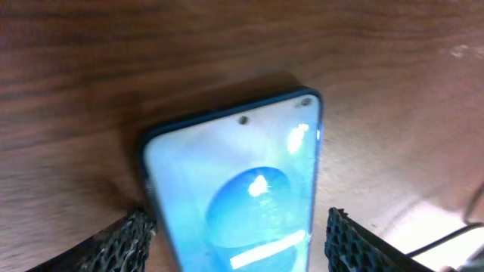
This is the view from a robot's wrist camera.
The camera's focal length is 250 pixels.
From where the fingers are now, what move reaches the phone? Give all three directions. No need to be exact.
0 cm to the left, then 2 cm up, then 1 cm forward
